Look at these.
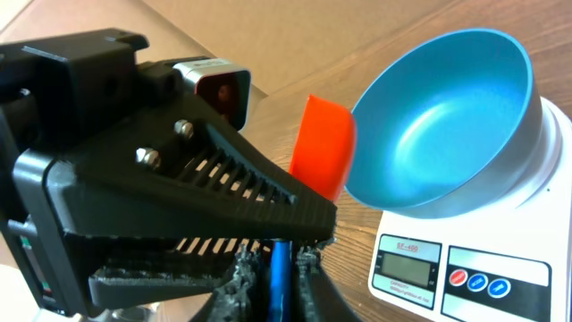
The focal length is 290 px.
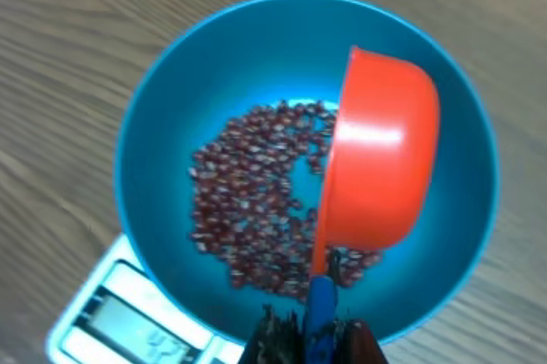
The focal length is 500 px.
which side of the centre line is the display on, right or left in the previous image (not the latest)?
right
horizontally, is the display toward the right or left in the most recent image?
left
